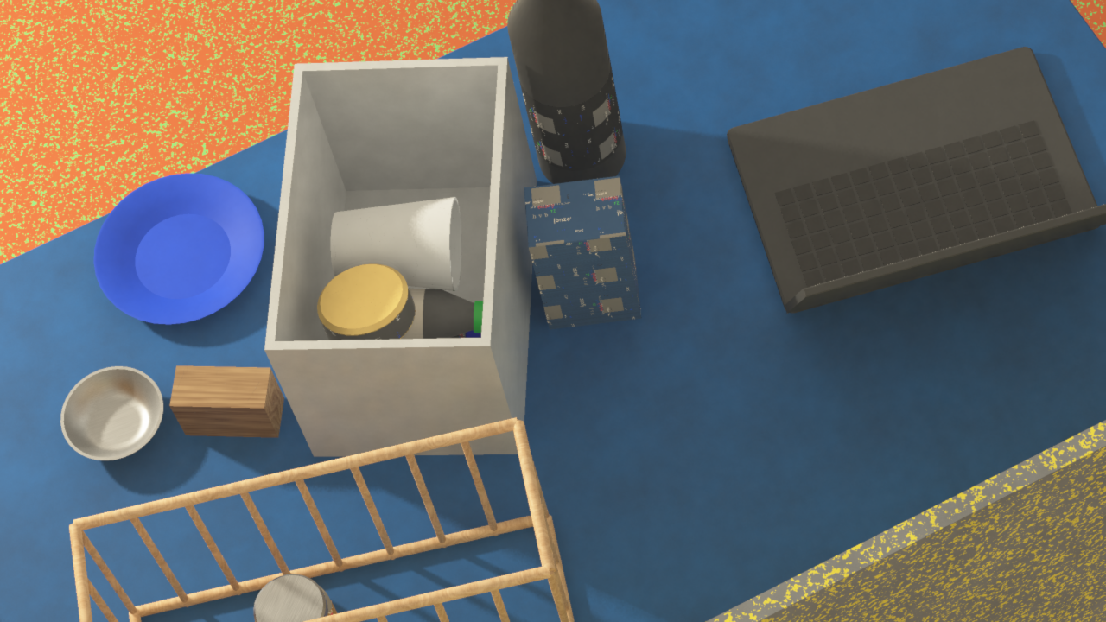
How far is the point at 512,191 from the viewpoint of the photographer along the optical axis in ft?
8.09

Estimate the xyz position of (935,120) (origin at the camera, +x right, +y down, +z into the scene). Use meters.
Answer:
(0.375, -0.187, 2.603)

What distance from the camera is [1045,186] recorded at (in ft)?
8.38

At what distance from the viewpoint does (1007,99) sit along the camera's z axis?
260.5cm

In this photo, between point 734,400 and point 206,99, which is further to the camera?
point 206,99

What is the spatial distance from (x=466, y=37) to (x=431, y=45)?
51 mm

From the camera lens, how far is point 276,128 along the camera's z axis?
3.77 m

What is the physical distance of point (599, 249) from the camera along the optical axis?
242.9cm

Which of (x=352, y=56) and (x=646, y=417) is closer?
(x=646, y=417)

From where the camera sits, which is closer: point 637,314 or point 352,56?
point 637,314

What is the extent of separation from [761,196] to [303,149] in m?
0.45

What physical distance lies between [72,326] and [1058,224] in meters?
0.97

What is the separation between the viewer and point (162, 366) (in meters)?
2.59

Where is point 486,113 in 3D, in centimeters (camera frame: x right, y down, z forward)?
(-6.3, -18.7, 251.8)

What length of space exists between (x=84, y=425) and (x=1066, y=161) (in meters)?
0.98

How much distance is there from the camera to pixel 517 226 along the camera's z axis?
8.169 feet

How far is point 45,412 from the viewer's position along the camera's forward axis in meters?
2.58
